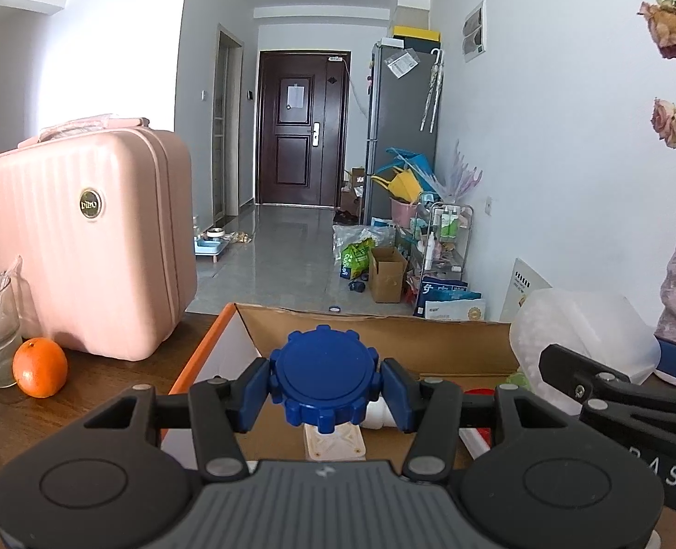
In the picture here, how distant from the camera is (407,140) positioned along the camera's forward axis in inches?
103.17

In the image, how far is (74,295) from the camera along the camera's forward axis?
0.878 feet

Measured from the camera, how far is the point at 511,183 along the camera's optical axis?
1.35 metres

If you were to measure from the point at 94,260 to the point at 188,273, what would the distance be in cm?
12.7

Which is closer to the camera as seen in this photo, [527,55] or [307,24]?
[527,55]

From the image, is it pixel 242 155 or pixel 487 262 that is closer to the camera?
pixel 487 262

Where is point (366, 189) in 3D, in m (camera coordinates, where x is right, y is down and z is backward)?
(0.242, -0.708, -2.837)

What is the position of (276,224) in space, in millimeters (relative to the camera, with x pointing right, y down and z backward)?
(-664, -552, -3717)

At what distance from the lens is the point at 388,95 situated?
2.48m

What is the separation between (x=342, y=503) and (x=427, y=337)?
28.9 centimetres

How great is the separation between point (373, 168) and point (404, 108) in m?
0.56

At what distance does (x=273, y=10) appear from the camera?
3.30m

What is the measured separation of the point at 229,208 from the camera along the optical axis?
3.71m

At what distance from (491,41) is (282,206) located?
3.52 meters

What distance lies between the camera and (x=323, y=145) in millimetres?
4253

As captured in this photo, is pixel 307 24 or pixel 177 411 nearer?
pixel 177 411

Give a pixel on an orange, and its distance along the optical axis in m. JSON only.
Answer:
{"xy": [40, 367], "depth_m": 0.225}

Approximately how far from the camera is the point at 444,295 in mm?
1642
